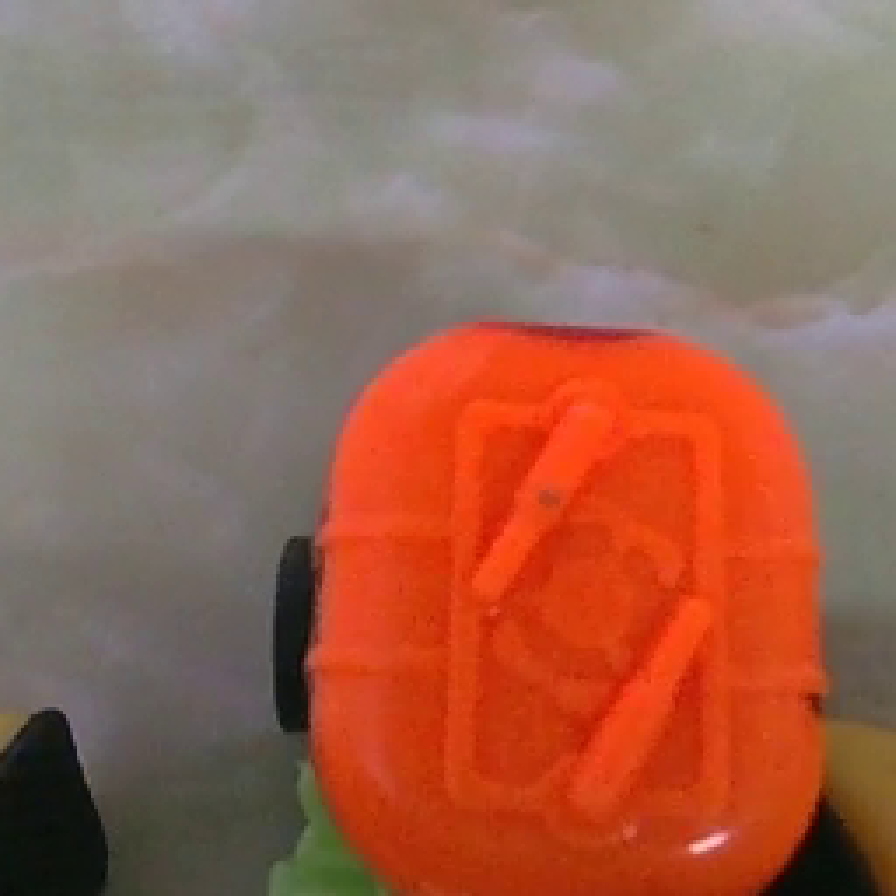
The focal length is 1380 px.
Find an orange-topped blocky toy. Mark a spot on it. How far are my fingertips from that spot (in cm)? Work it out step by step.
Where the fingertips would meet: pixel (415, 695), depth: about 9.5 cm
Orange-topped blocky toy: pixel (565, 670), depth: about 6.8 cm
Ahead = object depth - fingertip depth = 6.8 - 9.5 = -2.7 cm
Right of the fingertips: about 0.7 cm
Down from the fingertips: about -1.0 cm
Straight-line distance = sqrt(ahead^2 + right^2 + down^2) = sqrt((-2.7)^2 + 0.7^2 + (-1.0)^2) = 3.0 cm
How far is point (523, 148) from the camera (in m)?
0.112
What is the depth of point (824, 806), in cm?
7.8
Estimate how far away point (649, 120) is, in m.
0.112
